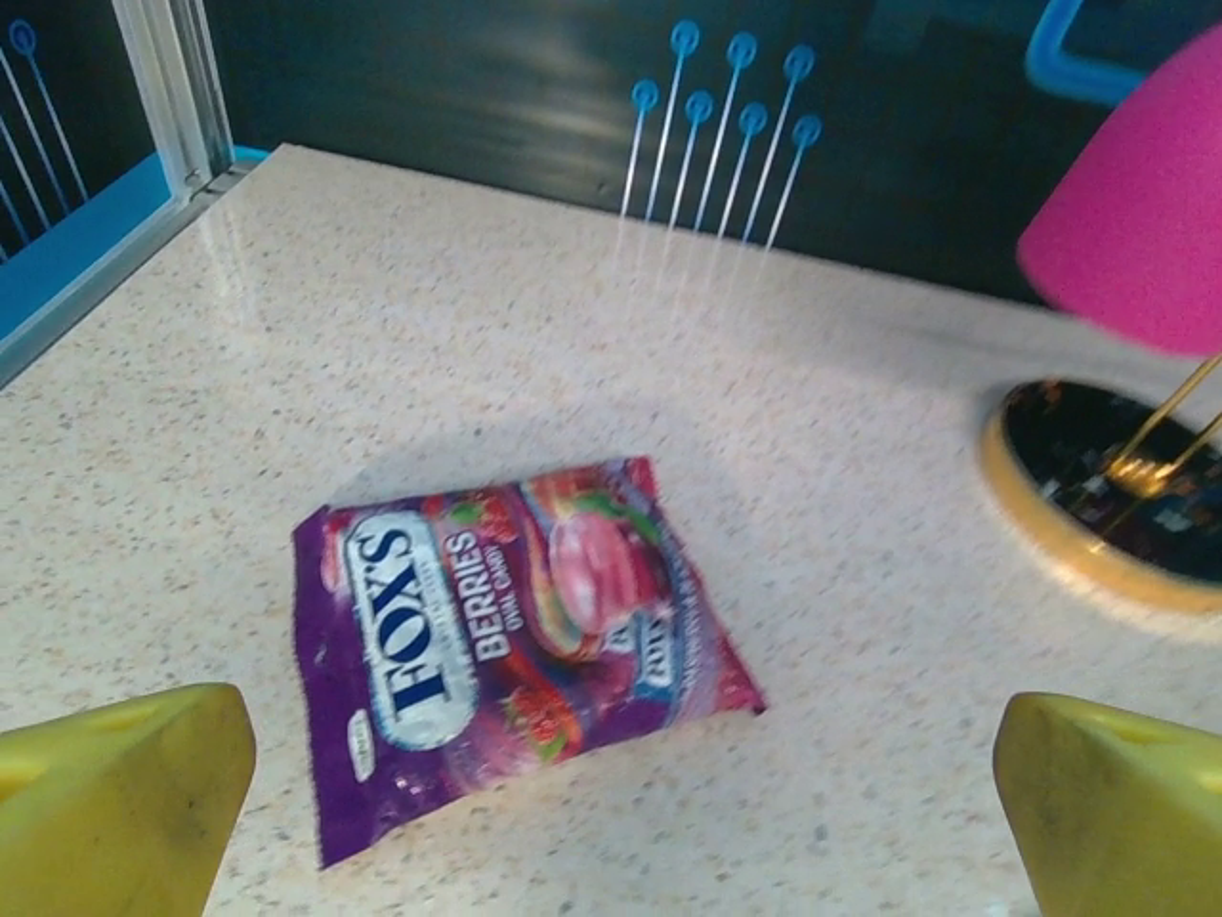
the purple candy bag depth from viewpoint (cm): 26
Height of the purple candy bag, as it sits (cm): 3
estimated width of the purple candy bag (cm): 15
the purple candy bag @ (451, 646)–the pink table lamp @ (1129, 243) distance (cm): 27
